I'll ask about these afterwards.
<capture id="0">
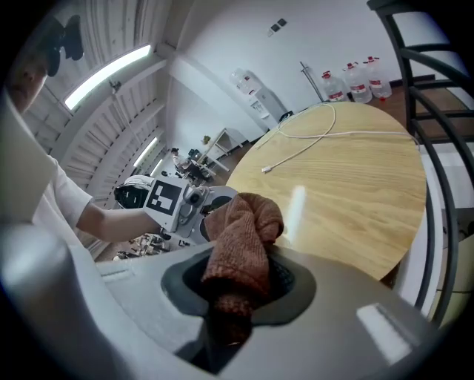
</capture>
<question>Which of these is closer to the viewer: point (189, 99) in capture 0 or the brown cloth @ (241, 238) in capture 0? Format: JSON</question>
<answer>{"result": "brown cloth @ (241, 238) in capture 0"}</answer>
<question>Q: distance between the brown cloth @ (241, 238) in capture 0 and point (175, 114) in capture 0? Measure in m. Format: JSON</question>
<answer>{"result_m": 3.87}</answer>
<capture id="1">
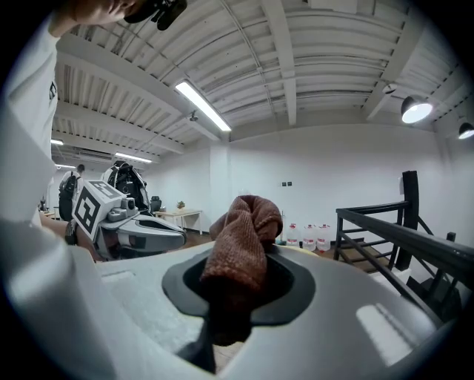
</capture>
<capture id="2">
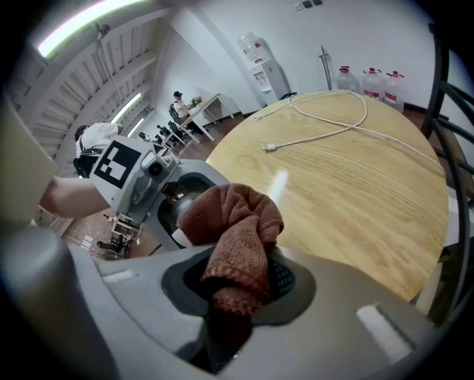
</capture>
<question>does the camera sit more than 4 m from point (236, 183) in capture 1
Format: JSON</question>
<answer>{"result": false}</answer>
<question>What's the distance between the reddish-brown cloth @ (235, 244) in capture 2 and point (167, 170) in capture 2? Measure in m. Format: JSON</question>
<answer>{"result_m": 0.12}</answer>
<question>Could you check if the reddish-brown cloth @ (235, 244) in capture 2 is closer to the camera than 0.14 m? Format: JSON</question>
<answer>{"result": true}</answer>
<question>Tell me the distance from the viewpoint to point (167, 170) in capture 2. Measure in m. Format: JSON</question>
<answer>{"result_m": 0.13}</answer>
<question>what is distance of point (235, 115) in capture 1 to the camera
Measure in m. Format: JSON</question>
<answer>{"result_m": 2.07}</answer>
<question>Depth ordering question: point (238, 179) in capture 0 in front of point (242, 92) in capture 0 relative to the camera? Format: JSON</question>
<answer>{"result": true}</answer>
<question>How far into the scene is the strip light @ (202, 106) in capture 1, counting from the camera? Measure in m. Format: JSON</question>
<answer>{"result_m": 1.20}</answer>
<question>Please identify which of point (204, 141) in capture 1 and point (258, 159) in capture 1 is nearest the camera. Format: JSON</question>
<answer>{"result": "point (258, 159) in capture 1"}</answer>
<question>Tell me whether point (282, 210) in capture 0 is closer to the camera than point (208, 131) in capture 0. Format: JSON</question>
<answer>{"result": true}</answer>
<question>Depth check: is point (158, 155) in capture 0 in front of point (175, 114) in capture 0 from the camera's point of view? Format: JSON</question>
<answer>{"result": false}</answer>
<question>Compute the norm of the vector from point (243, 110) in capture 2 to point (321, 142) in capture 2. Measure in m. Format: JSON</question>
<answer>{"result_m": 2.40}</answer>
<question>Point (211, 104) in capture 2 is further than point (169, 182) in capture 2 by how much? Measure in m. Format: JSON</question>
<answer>{"result_m": 2.26}</answer>
